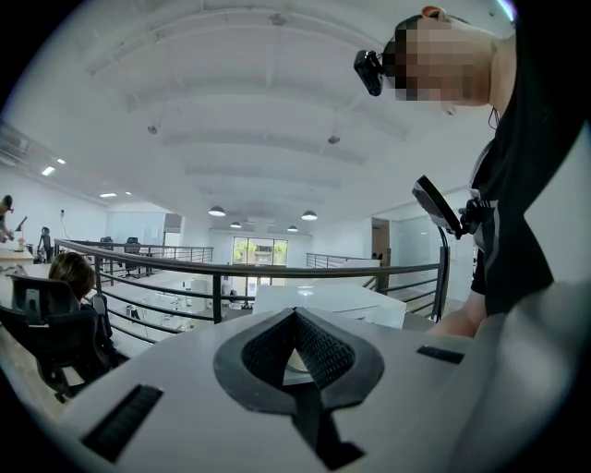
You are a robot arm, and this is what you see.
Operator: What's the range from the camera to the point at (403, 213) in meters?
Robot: About 4.09 m.
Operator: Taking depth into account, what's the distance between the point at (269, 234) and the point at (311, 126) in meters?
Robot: About 5.61 m.
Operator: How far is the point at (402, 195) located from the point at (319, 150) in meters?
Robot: About 2.37 m.
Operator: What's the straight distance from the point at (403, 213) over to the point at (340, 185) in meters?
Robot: About 2.50 m.
